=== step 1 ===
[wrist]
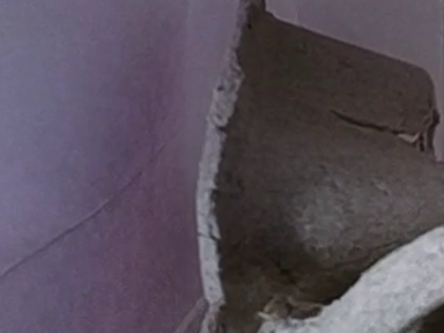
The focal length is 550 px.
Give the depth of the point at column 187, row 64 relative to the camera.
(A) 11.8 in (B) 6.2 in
(A)
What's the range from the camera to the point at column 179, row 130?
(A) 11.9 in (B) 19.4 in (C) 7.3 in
(A)
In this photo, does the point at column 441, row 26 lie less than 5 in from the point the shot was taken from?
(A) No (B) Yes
(A)
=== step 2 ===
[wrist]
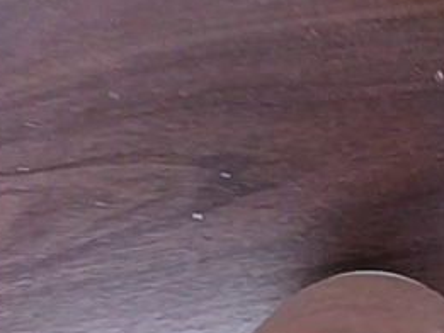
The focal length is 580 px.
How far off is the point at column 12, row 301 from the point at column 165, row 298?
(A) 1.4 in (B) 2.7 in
(B)
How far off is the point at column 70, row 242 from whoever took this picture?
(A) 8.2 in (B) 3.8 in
(A)
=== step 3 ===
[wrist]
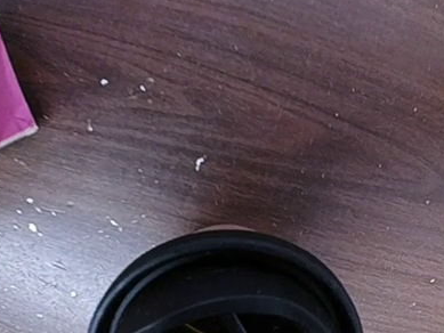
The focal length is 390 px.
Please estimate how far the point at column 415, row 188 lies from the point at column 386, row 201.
0.8 in
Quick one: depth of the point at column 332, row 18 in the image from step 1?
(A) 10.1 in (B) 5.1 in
(A)
